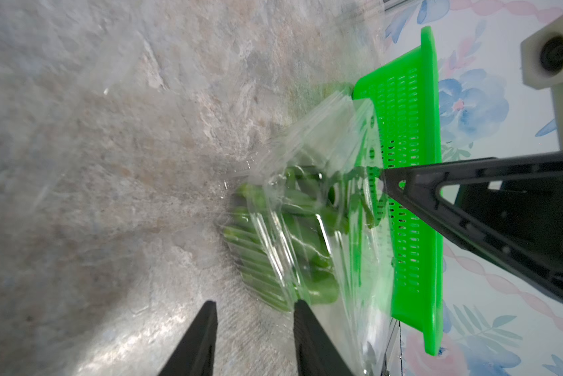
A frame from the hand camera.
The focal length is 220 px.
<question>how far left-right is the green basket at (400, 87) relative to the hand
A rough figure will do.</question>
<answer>Right by 7 inches</answer>
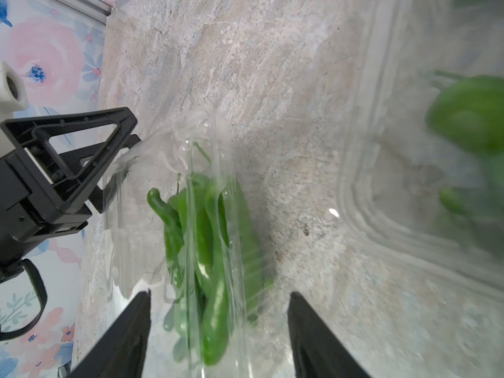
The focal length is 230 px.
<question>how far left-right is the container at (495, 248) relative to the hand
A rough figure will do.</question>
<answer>Right by 4 inches</answer>
